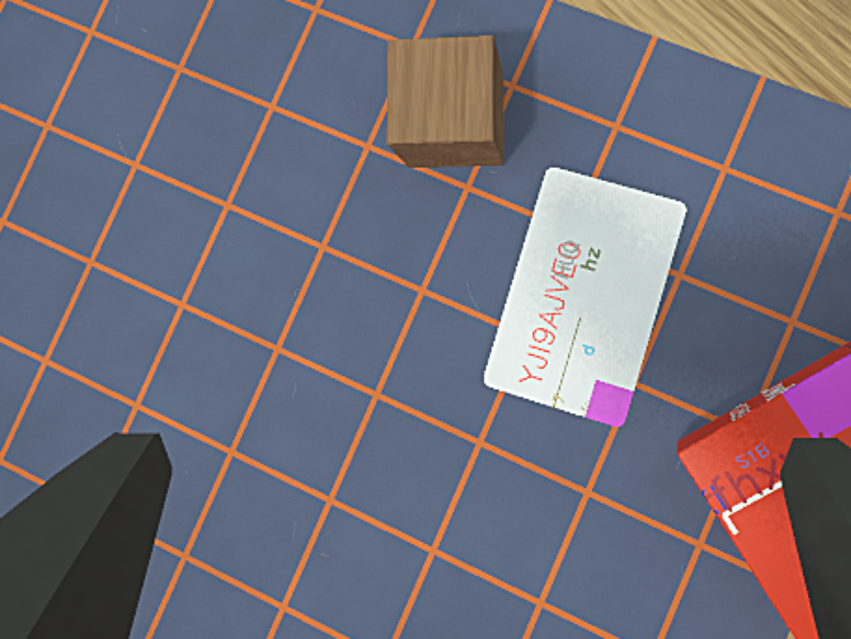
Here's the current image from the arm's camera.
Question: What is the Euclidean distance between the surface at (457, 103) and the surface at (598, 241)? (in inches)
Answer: roughly 3 inches

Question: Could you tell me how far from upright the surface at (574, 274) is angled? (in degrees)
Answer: roughly 90 degrees

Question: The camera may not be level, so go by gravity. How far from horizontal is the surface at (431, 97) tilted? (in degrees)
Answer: roughly 0 degrees

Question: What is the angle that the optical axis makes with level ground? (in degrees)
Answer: roughly 79 degrees

